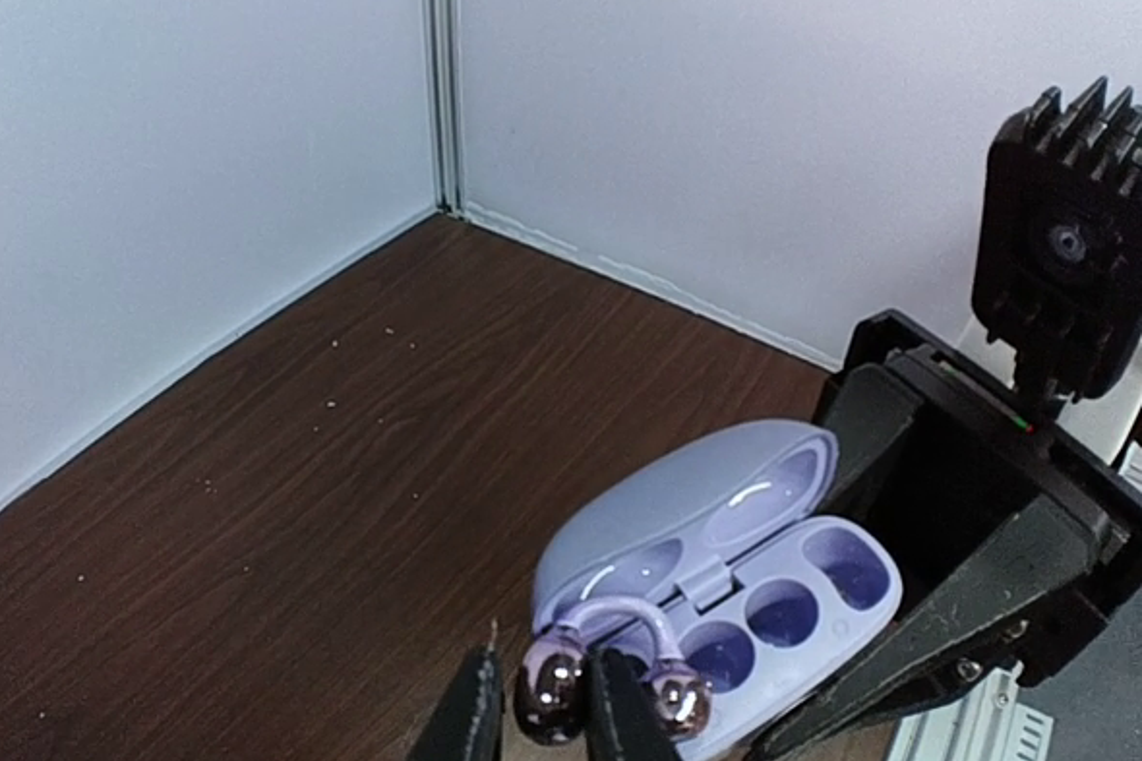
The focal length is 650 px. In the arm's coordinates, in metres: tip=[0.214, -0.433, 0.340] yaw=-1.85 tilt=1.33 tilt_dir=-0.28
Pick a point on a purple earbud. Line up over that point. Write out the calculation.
Purple earbud: pixel (550, 692)
Spot straight below the gripper: (546, 677)
Offset right in the picture ≈ 0.001 m
Offset up in the picture ≈ -0.006 m
Picture right, in the arm's axes = (cos(yaw), sin(yaw)) = (cos(-1.85), sin(-1.85)) = (-0.276, -0.961)
Picture up, in the arm's axes = (-sin(yaw), cos(yaw)) = (0.961, -0.276)
Move = offset right × picture right + offset up × picture up = 0.001 × (-0.276, -0.961) + (-0.006) × (0.961, -0.276) = (-0.006, 0.001) m
Target = tip + move = (0.214, -0.433) + (-0.006, 0.001) = (0.208, -0.432) m
Length of the move = √((-0.006)² + 0.001²) = 0.006 m
Lined up before moving (within 0.02 m)? 0.006 < 0.02, so yes
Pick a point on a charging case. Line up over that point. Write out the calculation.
Charging case: pixel (769, 591)
Spot straight below the gripper: (546, 677)
Offset right in the picture ≈ 0.040 m
Offset up in the picture ≈ 0.014 m
Picture right, in the arm's axes = (cos(yaw), sin(yaw)) = (cos(-1.85), sin(-1.85)) = (-0.276, -0.961)
Picture up, in the arm's axes = (-sin(yaw), cos(yaw)) = (0.961, -0.276)
Move = offset right × picture right + offset up × picture up = 0.040 × (-0.276, -0.961) + 0.014 × (0.961, -0.276) = (0.002, -0.042) m
Target = tip + move = (0.214, -0.433) + (0.002, -0.042) = (0.216, -0.475) m
Length of the move = √(0.002² + (-0.042)²) = 0.042 m
Lined up before moving (within 0.02 m)? 0.042 ≥ 0.02, so no
